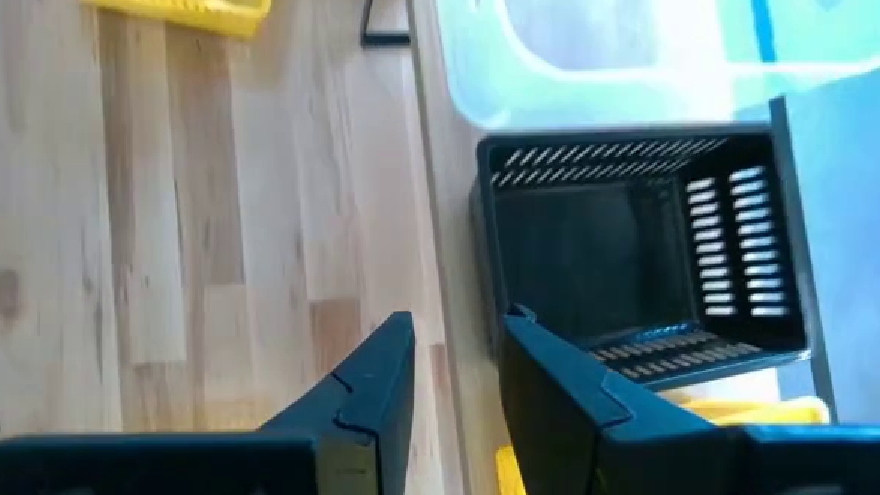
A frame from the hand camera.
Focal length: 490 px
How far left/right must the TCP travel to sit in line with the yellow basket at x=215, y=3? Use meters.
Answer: left: 0.15 m
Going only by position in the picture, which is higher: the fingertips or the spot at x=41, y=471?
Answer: the fingertips
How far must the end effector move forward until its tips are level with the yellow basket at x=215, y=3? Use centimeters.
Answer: 27 cm
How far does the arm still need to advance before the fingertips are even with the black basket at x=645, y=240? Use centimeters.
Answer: 16 cm
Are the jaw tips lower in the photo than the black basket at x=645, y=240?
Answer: yes
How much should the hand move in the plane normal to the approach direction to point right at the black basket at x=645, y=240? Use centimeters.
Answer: right: 12 cm, down: 4 cm
